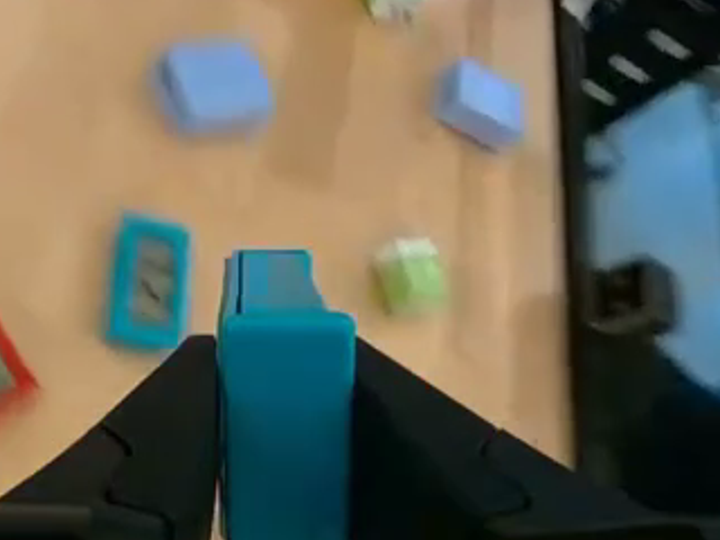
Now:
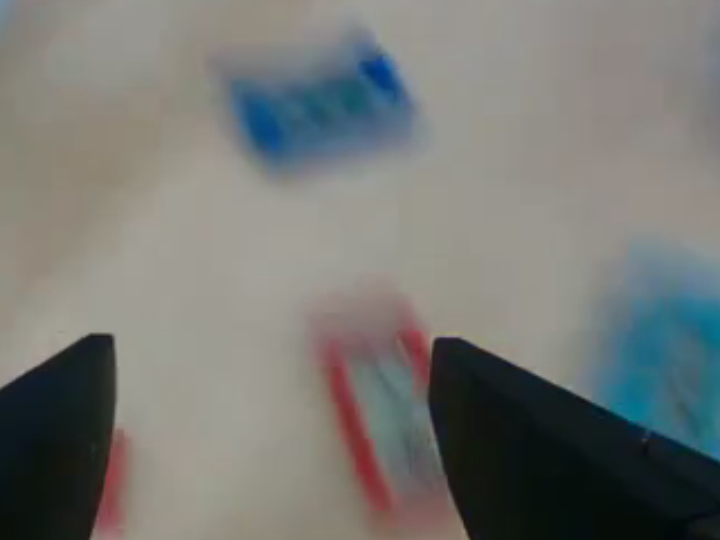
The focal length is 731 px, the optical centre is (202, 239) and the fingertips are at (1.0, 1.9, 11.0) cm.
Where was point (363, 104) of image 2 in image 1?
out of view
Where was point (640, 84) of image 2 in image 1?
[92, 75]
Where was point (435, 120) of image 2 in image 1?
out of view
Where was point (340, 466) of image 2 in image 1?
out of view
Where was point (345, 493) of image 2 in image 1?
out of view
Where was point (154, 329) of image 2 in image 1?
out of view
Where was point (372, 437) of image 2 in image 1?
out of view
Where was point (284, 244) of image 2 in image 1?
out of view
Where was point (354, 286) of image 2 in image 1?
out of view
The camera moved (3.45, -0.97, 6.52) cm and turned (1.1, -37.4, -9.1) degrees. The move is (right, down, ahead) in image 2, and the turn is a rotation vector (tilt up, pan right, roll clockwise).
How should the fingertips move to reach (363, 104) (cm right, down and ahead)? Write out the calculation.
In image 1: out of view, so can't triangulate
Depth: about 30.5 cm
Right of the camera = (x - centre x) * depth / focal length = (363 - 202) * 30.5 / 731 = 6.7 cm
Down from the camera = (y - centre y) * depth / focal length = (104 - 239) * 30.5 / 731 = -5.6 cm
From the fingertips = (right, down, depth) - fingertips = (6.7, -5.6, 30.5) - (1.0, 1.9, 11.0) = (5.7, -7.5, 19.5) cm
Between the fingers? no
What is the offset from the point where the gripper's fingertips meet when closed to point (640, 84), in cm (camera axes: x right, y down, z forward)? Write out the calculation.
In image 1: (92, 75)
Lens distortion: small
Without the rotation = (92, 75) rotated by (-1.1, 37.4, 9.1) degrees = (634, 93)
Parallax in y = 93 - 84 = 9 px, too small to triangulate
Depth: about 29.9 cm
Right of the camera: about 18.1 cm
Down from the camera: about -6.4 cm
From the fingertips = (right, down, depth) - fingertips = (18.1, -6.4, 29.9) - (1.0, 1.9, 11.0) = (17.1, -8.3, 18.9) cm
Between the fingers? no
